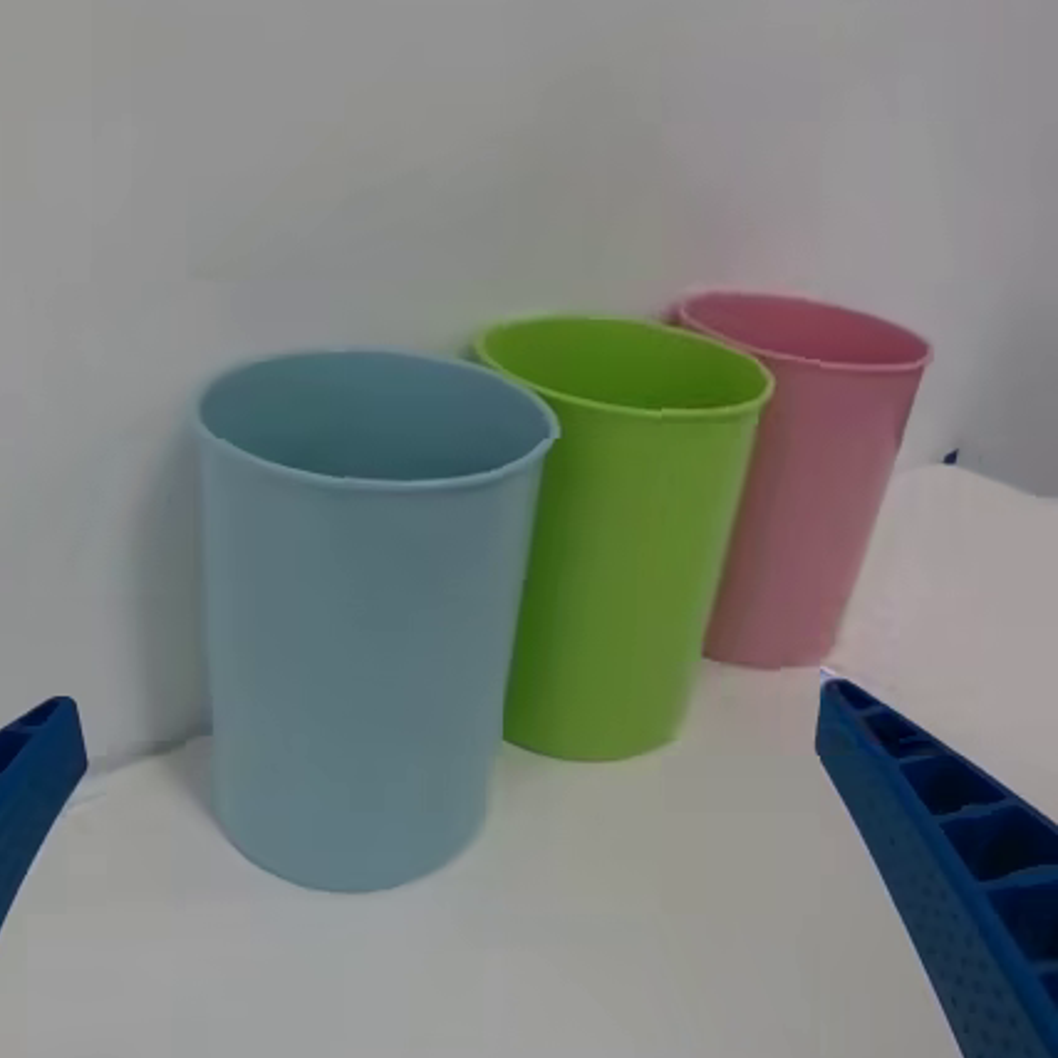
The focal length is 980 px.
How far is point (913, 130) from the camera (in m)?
0.783
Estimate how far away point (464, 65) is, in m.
0.507
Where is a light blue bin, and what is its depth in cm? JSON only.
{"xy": [367, 613], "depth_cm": 40.0}
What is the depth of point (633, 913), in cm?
46.8
